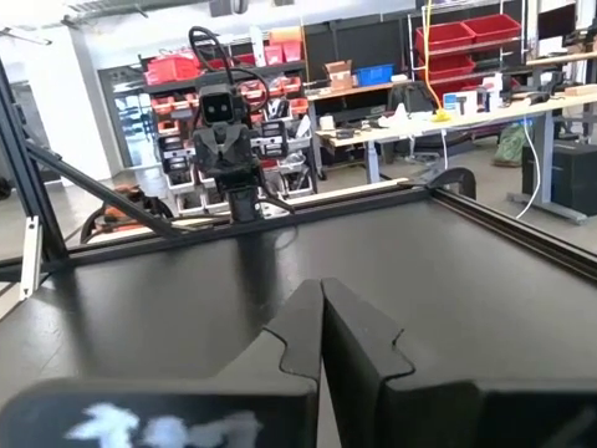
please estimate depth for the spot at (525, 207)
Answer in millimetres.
Estimated at 2650mm.
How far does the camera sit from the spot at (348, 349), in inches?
Roughly 2.9in from the viewpoint.
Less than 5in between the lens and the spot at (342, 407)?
Yes.
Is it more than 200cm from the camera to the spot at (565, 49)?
Yes.
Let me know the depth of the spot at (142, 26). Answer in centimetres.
Its depth is about 411.9cm.
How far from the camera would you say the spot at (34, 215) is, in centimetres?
68.3cm.
